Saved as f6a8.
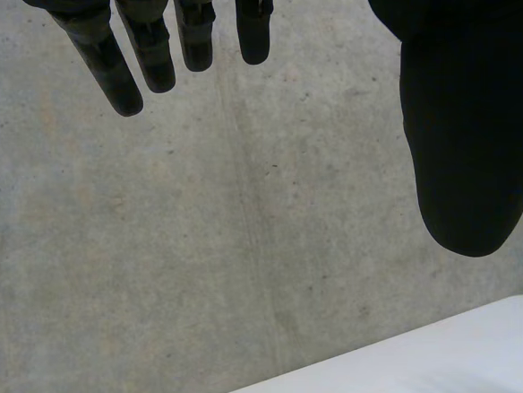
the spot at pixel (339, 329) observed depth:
30 inches.
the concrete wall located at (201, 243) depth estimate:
28 inches.
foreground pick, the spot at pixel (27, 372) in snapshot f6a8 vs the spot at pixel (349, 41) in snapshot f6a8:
The spot at pixel (27, 372) in snapshot f6a8.
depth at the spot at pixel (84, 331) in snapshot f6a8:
25 inches.
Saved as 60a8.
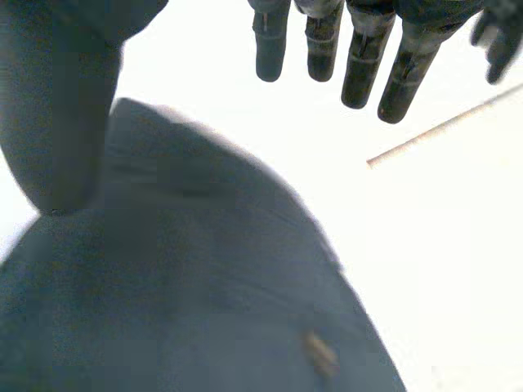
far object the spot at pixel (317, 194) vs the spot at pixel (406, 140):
The spot at pixel (406, 140).
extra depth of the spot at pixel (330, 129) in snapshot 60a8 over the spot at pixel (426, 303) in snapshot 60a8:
5 inches.
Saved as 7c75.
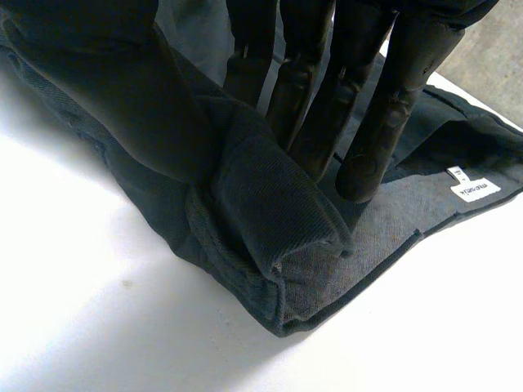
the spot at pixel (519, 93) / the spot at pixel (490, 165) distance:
16 inches.
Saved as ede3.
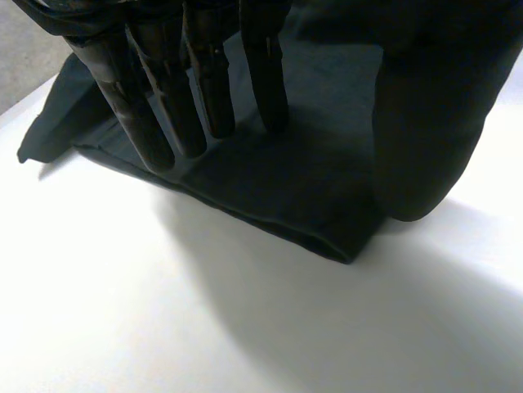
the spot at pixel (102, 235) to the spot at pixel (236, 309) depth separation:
2 inches.
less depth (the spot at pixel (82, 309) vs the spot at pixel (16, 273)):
The spot at pixel (82, 309).
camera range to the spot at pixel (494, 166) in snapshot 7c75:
12 inches.
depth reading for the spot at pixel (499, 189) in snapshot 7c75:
11 inches.
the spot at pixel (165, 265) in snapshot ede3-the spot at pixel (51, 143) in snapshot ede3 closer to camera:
The spot at pixel (165, 265) in snapshot ede3.
